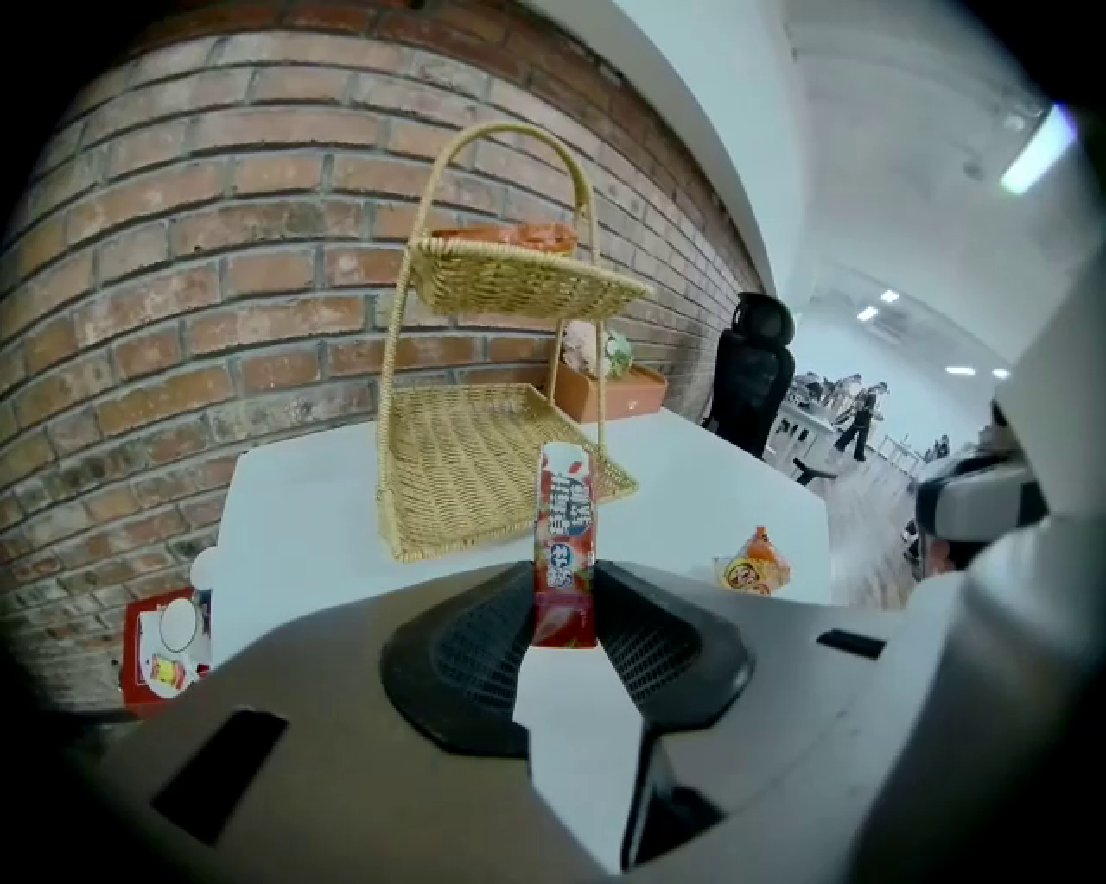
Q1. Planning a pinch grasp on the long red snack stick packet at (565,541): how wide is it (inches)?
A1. 1.0 in or so.

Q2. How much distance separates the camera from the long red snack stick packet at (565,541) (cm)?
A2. 10.5 cm from the camera.

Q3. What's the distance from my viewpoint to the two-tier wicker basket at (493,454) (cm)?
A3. 30.4 cm.

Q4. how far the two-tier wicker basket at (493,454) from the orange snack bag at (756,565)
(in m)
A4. Best guess: 0.294 m.

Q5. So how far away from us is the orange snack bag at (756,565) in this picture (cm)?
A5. The orange snack bag at (756,565) sits about 18.5 cm away.

